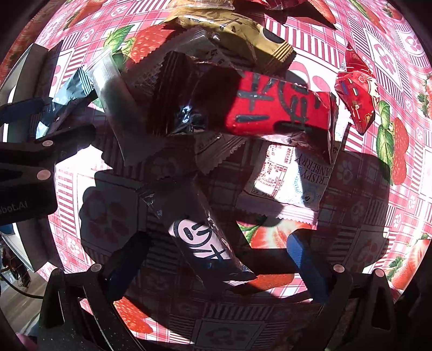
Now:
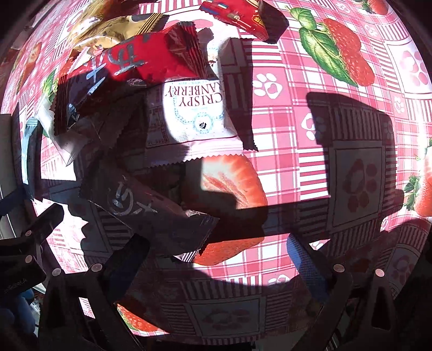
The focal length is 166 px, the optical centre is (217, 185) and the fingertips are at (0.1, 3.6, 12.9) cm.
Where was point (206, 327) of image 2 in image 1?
[203, 339]
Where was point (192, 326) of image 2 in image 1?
[190, 336]
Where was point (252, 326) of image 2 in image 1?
[242, 344]
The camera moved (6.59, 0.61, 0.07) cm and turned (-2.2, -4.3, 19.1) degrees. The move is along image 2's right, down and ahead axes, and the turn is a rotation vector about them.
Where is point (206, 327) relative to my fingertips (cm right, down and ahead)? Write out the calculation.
Same point in image 1: (203, 339)
Lens distortion: too large to triangulate
Estimated depth ≈ 14.9 cm
Right of the camera ≈ -1.4 cm
Down from the camera ≈ 17.4 cm
From the fingertips = (right, down, depth) − fingertips = (-1.4, 17.4, 14.9) − (0.1, 3.6, 12.9) = (-1.5, 13.8, 2.0) cm
If I closed now, would that point be between the fingertips? no
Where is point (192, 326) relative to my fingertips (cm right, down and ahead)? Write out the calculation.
Same point in image 1: (190, 336)
Lens distortion: too large to triangulate
Estimated depth ≈ 15.0 cm
Right of the camera ≈ -3.1 cm
Down from the camera ≈ 17.5 cm
From the fingertips = (right, down, depth) − fingertips = (-3.1, 17.5, 15.0) − (0.1, 3.6, 12.9) = (-3.2, 13.9, 2.1) cm
If I closed now, would that point be between the fingertips? no
